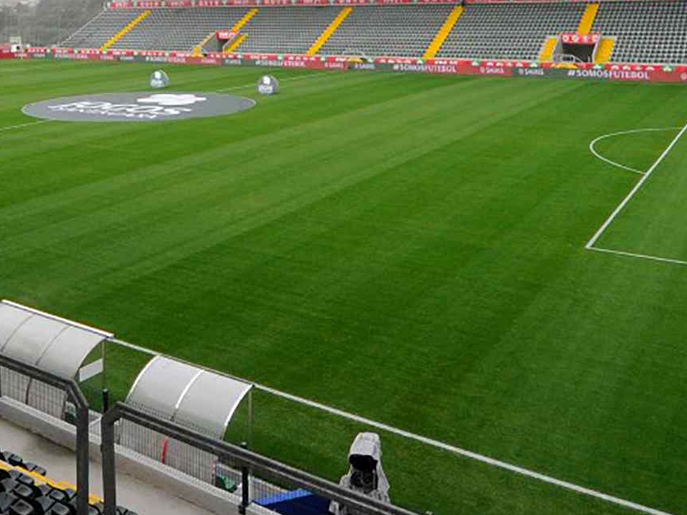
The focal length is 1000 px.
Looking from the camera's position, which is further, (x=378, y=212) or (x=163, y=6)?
(x=163, y=6)

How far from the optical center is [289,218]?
1842 cm

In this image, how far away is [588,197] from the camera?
2112cm

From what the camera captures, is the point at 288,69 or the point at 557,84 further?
the point at 288,69

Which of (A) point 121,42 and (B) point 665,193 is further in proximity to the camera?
(A) point 121,42

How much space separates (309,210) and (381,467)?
1077cm

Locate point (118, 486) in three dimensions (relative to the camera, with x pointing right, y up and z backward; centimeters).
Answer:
(-186, -189, -806)

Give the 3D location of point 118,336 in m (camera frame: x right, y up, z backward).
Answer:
(-2.78, -0.97, -12.07)

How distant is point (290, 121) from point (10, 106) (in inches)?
436

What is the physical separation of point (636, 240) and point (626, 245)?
0.43 meters

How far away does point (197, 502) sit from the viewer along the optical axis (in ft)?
25.4

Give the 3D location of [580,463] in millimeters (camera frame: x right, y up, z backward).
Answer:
(2118, -1868, -9332)

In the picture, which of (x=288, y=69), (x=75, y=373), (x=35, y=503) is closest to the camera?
(x=35, y=503)

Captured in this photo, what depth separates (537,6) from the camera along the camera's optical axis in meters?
62.6

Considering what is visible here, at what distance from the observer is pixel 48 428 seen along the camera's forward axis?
864 cm

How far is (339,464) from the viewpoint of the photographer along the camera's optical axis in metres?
9.16

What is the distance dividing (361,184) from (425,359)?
10558mm

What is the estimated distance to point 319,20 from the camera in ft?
217

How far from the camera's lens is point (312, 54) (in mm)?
60614

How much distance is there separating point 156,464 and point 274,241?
8765 millimetres

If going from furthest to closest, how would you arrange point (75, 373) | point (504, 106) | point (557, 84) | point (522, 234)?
point (557, 84) → point (504, 106) → point (522, 234) → point (75, 373)

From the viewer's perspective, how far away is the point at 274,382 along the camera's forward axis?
1090 centimetres

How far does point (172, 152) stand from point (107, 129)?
4.99 m
